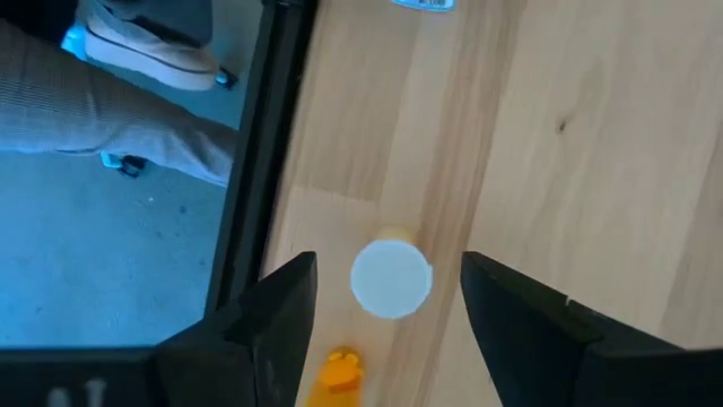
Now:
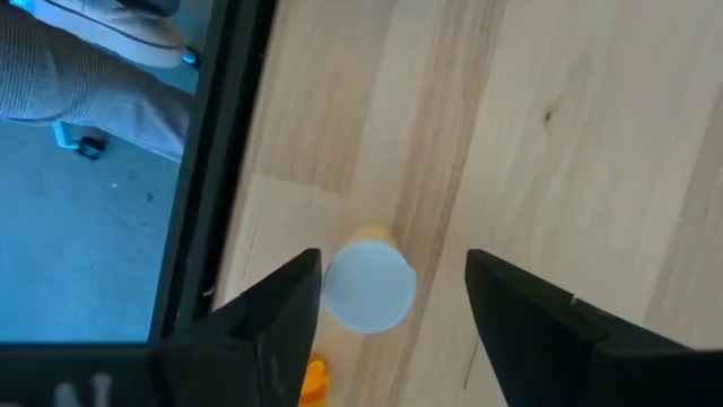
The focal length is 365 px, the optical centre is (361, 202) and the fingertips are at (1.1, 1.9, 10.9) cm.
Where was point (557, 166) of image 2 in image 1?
[572, 172]
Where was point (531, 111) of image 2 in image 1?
[546, 120]
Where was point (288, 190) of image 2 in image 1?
[324, 199]
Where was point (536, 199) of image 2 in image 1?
[553, 202]
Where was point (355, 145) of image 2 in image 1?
[384, 157]
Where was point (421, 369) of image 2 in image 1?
[449, 362]
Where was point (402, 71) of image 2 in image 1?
[426, 89]
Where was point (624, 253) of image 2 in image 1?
[640, 252]
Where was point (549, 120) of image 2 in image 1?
[563, 130]
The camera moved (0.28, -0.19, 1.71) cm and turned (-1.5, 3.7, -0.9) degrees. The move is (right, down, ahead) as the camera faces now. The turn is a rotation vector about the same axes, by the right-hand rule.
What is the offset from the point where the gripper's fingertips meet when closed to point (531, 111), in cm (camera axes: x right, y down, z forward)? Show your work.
Match in image 1: (546, 120)
Lens distortion: small
Corrected for the turn = (546, 120) rotated by (1.5, -3.7, 0.9) degrees = (520, 115)
Shift in x = 520 - 531 = -11 px
Pixels from centre = 520 - 361 = 159 px
Depth = (focal length * move right - pixels from centre * move ahead) / shift = (365 * 0.28 - 159 * 1.71) / (-11) = (102.2 - 271.89) / (-11) = -169.69 / (-11) = 15.4 cm
Right of the camera = (x - centre x) * depth / focal length = (531 - 361) * 15.4 / 365 = 7.2 cm
Down from the camera = (y - centre y) * depth / focal length = (111 - 202) * 15.4 / 365 = -3.8 cm
Offset = (right, down, depth) - fingertips = (7.2, -3.8, 15.4) - (1.1, 1.9, 10.9) = (6.1, -5.7, 4.5) cm
Between the fingers? no
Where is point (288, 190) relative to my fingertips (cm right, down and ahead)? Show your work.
Match in image 1: (324, 199)
Lens distortion: small
Corrected for the turn = (324, 199) rotated by (1.5, -3.7, 0.9) degrees = (300, 189)
Shift in x = 300 - 288 = 12 px
Pixels from centre = 300 - 361 = -61 px
Depth = (focal length * move right - pixels from centre * move ahead) / shift = (365 * 0.28 - (-61) * 1.71) / 12 = (102.2 - (-104.31)) / 12 = 206.51 / 12 = 17.2 cm
Right of the camera = (x - centre x) * depth / focal length = (288 - 361) * 17.2 / 365 = -3.4 cm
Down from the camera = (y - centre y) * depth / focal length = (190 - 202) * 17.2 / 365 = -0.6 cm
Offset = (right, down, depth) - fingertips = (-3.4, -0.6, 17.2) - (1.1, 1.9, 10.9) = (-4.5, -2.5, 6.3) cm
Between the fingers? no
